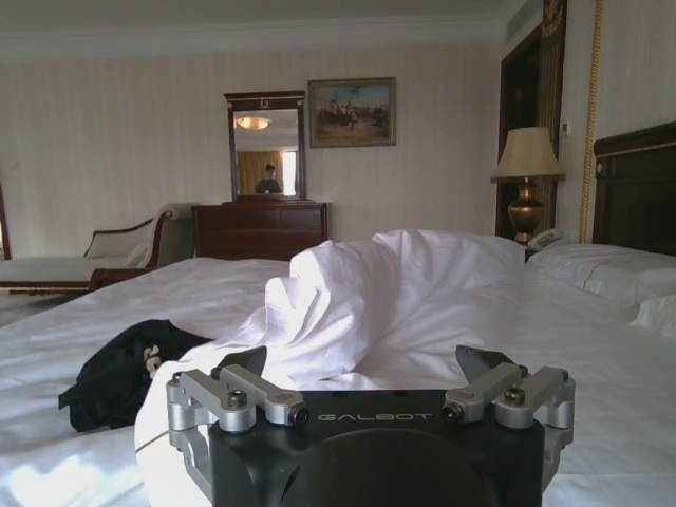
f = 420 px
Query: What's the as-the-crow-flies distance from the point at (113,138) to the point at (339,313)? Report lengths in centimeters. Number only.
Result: 426.2
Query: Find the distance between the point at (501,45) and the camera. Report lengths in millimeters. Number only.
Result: 3664
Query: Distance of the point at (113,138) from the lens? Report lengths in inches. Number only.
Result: 155.3
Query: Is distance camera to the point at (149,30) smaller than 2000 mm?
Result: no
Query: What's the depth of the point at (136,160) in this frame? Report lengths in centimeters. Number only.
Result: 396.3
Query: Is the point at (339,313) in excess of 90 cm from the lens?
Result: no
